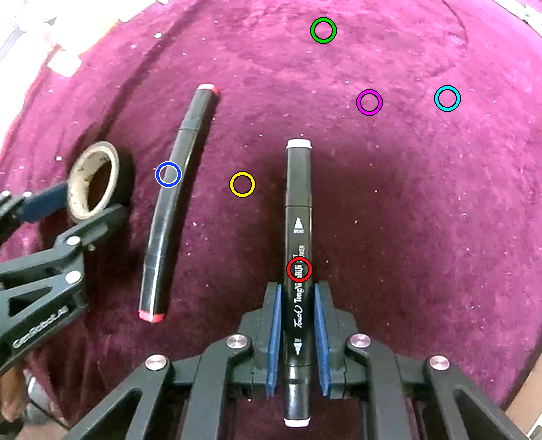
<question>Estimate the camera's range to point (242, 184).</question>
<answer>145 mm.</answer>
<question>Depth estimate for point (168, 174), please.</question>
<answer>140 mm.</answer>
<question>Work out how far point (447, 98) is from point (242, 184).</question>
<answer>145 mm.</answer>
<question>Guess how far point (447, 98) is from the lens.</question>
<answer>133 mm.</answer>
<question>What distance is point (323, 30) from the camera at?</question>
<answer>161 mm.</answer>
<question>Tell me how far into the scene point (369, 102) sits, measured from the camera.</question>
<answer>142 mm.</answer>
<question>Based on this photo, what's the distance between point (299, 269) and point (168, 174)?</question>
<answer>89 mm.</answer>
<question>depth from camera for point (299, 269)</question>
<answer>115 mm.</answer>
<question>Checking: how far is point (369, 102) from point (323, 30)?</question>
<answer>80 mm.</answer>
